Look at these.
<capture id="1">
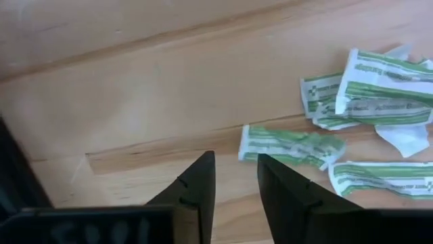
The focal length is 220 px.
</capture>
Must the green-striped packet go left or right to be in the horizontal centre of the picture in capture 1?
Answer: left
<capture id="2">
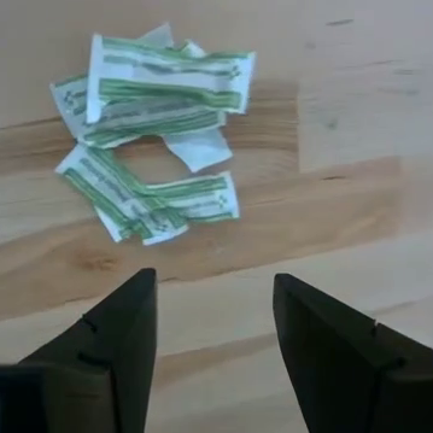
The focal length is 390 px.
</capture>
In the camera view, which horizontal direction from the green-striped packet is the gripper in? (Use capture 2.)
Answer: right
